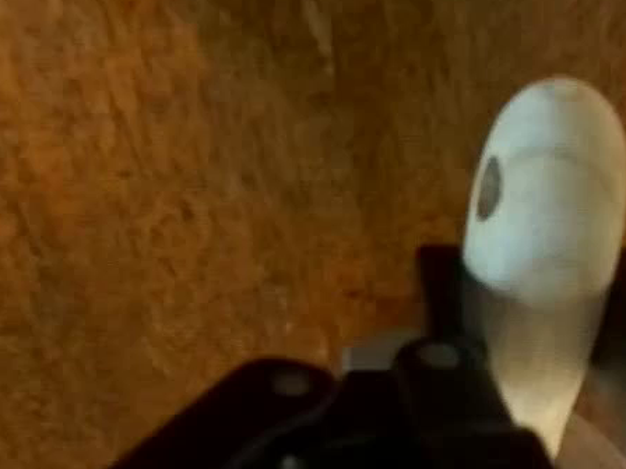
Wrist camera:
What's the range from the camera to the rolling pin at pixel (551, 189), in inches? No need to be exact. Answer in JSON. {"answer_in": 6}
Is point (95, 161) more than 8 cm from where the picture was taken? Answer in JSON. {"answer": true}
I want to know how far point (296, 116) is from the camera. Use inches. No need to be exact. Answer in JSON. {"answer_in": 7}
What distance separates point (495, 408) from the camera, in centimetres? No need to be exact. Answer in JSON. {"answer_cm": 11}
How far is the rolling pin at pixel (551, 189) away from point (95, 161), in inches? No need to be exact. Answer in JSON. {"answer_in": 3}
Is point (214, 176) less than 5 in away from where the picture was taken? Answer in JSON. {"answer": false}
